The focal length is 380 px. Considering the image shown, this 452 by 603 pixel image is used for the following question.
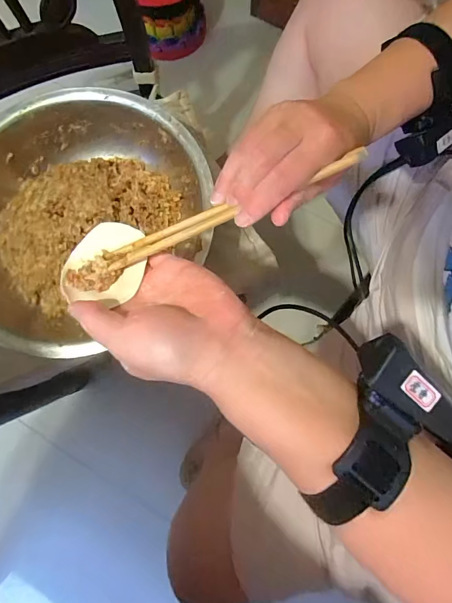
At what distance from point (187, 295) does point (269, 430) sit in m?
0.099

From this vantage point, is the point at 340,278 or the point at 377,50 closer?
the point at 377,50

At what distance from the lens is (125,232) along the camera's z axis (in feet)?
1.002

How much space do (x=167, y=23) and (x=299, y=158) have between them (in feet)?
3.232

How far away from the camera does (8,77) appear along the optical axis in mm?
500

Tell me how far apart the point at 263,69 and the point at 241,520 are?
3.846ft

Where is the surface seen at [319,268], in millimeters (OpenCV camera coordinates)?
(240, -97, 971)

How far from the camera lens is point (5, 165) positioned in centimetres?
49.8

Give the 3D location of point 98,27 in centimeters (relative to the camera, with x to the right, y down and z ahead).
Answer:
(-45.4, -96.5, 113.9)

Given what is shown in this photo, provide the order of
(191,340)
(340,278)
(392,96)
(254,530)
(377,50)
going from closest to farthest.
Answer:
1. (191,340)
2. (392,96)
3. (377,50)
4. (254,530)
5. (340,278)

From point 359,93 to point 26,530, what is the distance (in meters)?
1.038

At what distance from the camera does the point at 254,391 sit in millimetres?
246

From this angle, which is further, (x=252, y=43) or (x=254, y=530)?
(x=252, y=43)

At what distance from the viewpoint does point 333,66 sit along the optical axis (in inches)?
17.79

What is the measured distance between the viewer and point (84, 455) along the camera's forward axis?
1016mm

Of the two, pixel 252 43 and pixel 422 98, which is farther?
pixel 252 43

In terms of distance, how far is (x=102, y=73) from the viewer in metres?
0.575

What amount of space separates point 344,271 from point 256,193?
2.543ft

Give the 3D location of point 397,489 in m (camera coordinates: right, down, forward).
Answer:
(0.097, 0.100, 0.245)

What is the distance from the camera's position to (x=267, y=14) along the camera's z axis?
1022 mm

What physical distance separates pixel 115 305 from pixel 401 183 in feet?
1.174

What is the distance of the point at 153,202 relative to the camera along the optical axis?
1.726 ft

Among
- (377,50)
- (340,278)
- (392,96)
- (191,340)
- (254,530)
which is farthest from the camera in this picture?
(340,278)
